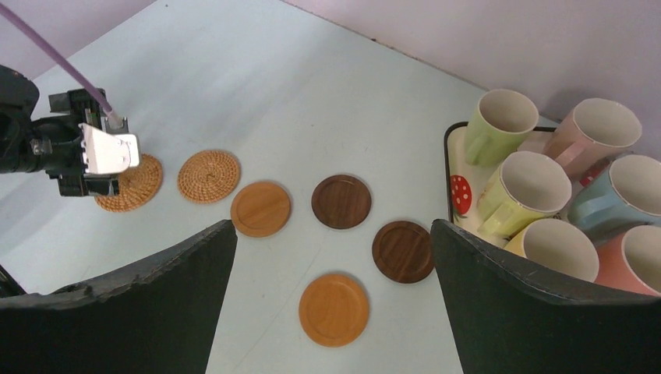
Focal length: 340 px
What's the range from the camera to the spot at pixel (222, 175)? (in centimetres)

about 53.3 centimetres

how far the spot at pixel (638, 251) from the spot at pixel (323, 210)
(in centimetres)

about 38.6 centimetres

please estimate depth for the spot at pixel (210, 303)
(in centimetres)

about 12.0 centimetres

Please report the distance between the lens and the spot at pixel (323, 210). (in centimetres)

about 50.0 centimetres

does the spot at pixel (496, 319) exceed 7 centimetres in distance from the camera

yes

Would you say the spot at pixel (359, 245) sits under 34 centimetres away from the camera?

no

